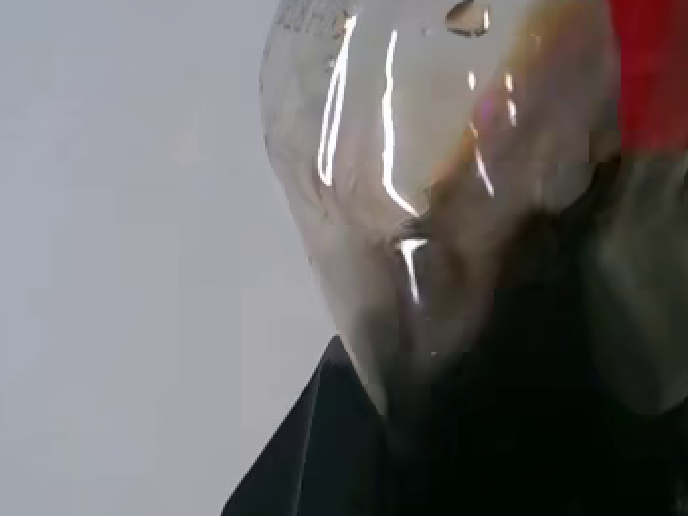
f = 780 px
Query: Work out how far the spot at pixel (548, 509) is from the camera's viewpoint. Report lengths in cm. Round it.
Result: 6 cm
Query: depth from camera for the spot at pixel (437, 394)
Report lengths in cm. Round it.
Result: 6 cm
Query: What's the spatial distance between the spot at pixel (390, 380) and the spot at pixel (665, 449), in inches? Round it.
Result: 1 in
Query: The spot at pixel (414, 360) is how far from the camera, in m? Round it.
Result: 0.06 m
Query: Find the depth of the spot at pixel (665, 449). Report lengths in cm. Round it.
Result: 6 cm
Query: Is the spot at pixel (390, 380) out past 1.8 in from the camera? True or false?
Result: true
